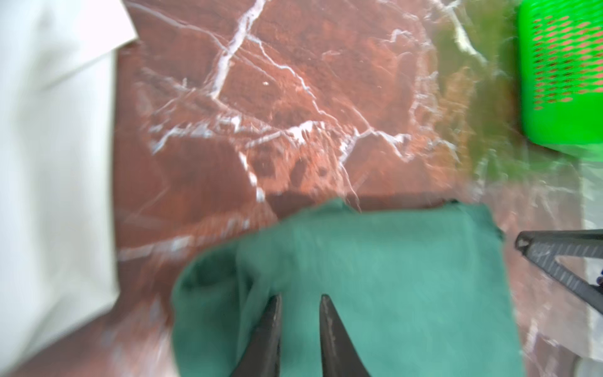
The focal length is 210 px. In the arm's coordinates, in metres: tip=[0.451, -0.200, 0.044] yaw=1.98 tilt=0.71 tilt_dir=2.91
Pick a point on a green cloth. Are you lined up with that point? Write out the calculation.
Green cloth: at (409, 270)
Spot straight below the gripper: (271, 285)
Offset right in the picture ≈ 0.093 m
Offset up in the picture ≈ 0.001 m
Picture right, in the arm's axes = (cos(yaw), sin(yaw)) = (cos(1.98), sin(1.98)) = (-0.398, 0.917)
Picture up, in the arm's axes = (-sin(yaw), cos(yaw)) = (-0.917, -0.398)
Move = offset right · picture right + offset up · picture up = 0.093 · (-0.398, 0.917) + 0.001 · (-0.917, -0.398) = (-0.038, 0.085) m
New position = tip + move = (0.451, -0.200) + (-0.038, 0.085) = (0.413, -0.115) m
Distance to move = √((-0.038)² + 0.085²) = 0.093 m
Lined up (within 0.02 m)? 0.093 ≥ 0.02, so no
